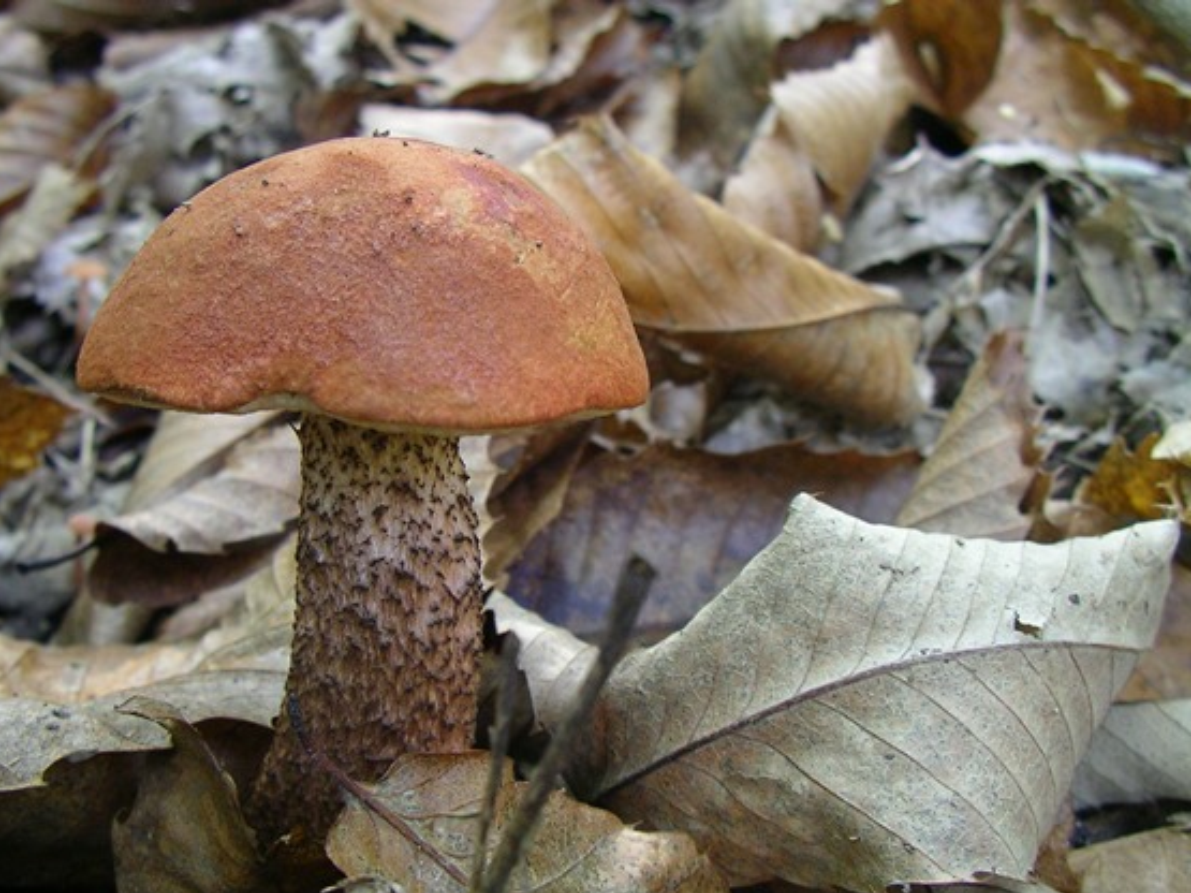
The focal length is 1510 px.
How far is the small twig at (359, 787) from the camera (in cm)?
21.4
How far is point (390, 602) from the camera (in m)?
0.196
